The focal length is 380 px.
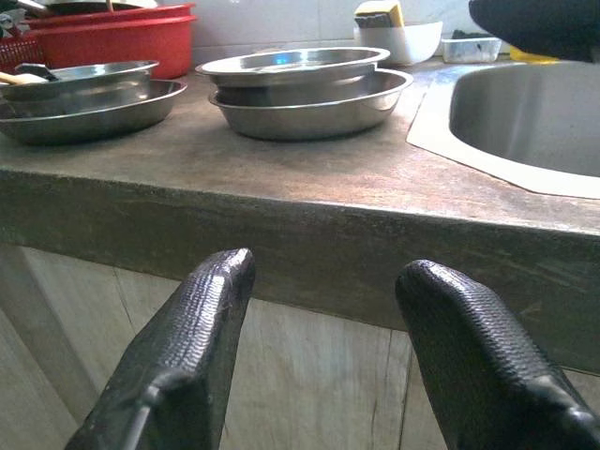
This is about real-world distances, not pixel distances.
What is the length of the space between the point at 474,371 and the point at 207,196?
0.587 ft

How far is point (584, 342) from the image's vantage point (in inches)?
6.85

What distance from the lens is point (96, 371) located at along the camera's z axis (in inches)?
18.86

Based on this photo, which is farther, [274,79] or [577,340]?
[274,79]

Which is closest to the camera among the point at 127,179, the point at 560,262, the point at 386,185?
the point at 560,262

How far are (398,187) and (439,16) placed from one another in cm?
54.2

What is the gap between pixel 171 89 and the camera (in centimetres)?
40.7

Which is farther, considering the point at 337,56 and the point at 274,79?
the point at 337,56

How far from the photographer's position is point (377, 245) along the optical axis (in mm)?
190

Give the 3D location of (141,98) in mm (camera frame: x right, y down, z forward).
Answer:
(-161, -127, 381)

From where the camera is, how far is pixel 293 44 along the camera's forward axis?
0.715 metres

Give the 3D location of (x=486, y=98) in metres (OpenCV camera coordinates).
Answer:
(0.261, -0.178, 0.533)

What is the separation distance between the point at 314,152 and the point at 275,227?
0.077 metres

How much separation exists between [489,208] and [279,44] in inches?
25.82

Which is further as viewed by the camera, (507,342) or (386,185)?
(386,185)

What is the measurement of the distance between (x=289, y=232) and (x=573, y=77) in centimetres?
54.8

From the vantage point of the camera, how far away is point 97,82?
0.333 meters

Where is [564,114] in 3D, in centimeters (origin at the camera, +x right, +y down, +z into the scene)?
(38.5, -16.1, 55.0)

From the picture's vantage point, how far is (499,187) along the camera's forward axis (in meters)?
0.195

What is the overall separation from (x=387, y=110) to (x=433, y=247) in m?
0.148

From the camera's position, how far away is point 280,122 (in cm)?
26.8

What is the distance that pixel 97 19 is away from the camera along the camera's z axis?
53.4 cm

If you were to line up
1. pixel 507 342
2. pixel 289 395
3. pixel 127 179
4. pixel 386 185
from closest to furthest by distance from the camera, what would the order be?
pixel 507 342
pixel 386 185
pixel 127 179
pixel 289 395
